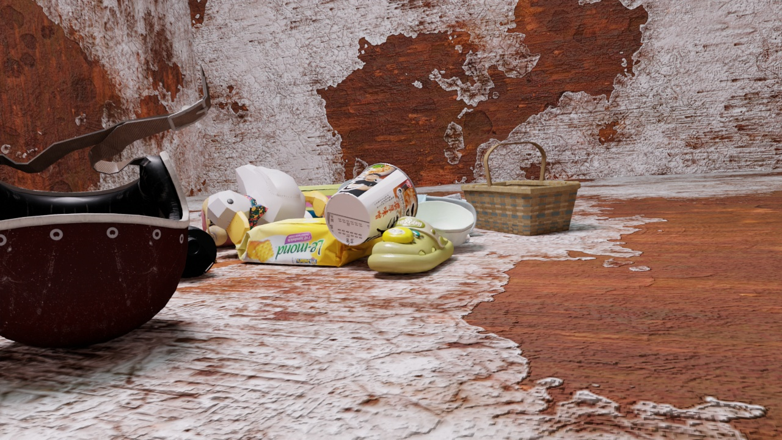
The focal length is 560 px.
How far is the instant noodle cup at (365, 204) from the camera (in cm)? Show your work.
Opposite edges: (328, 228), (411, 179)
Physical size across the view ≈ 15.7 cm
Size in pixels = √((411 − 328)² + (228 − 179)²) = 96 px
Depth = focal length × physical size ÷ size in pixels = 560 × 15.7 ÷ 96 = 91.6 cm
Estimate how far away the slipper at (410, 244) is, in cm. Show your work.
Opposite edges: (371, 248), (453, 248)
Physical size across the view ≈ 12.8 cm
Size in pixels = 453 − 371 = 82 px
Depth = focal length × physical size ÷ size in pixels = 560 × 12.8 ÷ 82 = 87.4 cm
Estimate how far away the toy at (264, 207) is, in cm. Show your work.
Opposite edges: (208, 232), (322, 192)
Physical size across the view ≈ 25.3 cm
Size in pixels = √((322 − 208)² + (232 − 192)²) = 121 px
Depth = focal length × physical size ÷ size in pixels = 560 × 25.3 ÷ 121 = 117.1 cm
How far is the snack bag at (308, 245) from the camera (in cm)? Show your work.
Opposite edges: (245, 234), (380, 240)
Physical size across the view ≈ 24.6 cm
Size in pixels = √((380 − 245)² + (240 − 234)²) = 135 px
Depth = focal length × physical size ÷ size in pixels = 560 × 24.6 ÷ 135 = 102.0 cm
